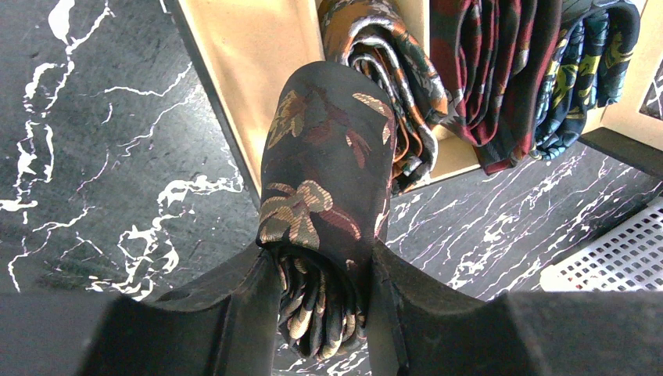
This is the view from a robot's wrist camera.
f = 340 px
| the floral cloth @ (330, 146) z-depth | 4.7 inches. |
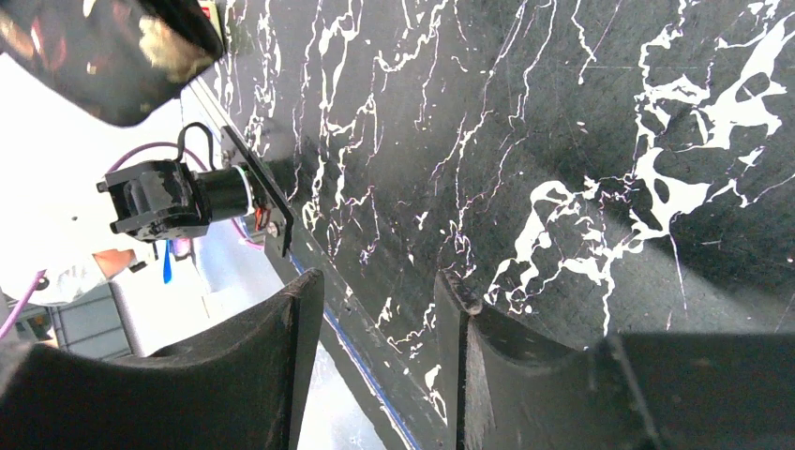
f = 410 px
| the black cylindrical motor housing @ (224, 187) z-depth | 18.8 inches. |
